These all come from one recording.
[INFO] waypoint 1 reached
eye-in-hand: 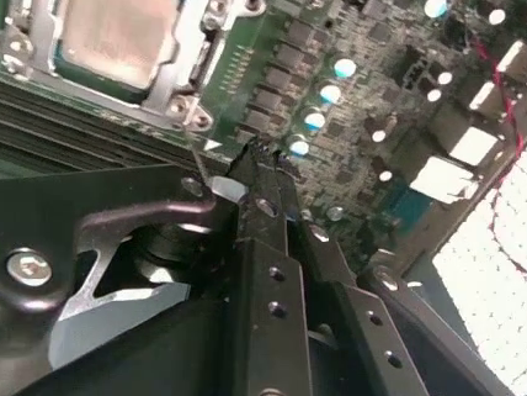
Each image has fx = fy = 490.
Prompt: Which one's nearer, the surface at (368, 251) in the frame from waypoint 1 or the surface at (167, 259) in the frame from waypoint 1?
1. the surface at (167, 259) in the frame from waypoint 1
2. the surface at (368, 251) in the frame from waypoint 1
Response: 1. the surface at (167, 259) in the frame from waypoint 1

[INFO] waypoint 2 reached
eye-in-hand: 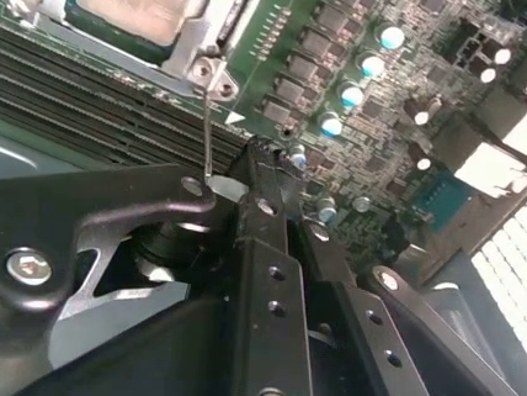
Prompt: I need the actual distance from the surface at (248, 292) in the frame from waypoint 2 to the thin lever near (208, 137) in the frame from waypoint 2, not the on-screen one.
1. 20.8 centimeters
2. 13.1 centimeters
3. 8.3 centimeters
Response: 2. 13.1 centimeters

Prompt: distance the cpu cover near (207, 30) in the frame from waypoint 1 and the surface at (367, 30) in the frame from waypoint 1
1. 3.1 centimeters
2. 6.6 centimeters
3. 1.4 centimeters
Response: 2. 6.6 centimeters

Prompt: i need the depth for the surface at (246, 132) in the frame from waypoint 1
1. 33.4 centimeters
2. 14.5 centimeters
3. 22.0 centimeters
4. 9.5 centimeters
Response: 3. 22.0 centimeters

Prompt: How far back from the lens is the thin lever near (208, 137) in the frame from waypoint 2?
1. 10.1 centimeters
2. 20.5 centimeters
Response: 2. 20.5 centimeters

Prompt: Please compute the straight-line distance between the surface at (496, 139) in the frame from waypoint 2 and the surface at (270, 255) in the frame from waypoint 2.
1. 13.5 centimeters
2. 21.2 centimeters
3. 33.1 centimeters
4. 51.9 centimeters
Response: 1. 13.5 centimeters

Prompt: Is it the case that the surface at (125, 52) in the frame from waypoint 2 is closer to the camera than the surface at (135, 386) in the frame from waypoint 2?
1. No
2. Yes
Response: 1. No

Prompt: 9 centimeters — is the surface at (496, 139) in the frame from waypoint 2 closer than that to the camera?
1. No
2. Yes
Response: 1. No

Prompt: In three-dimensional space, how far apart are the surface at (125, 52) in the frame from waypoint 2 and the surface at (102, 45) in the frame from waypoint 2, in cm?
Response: 0.9 centimeters

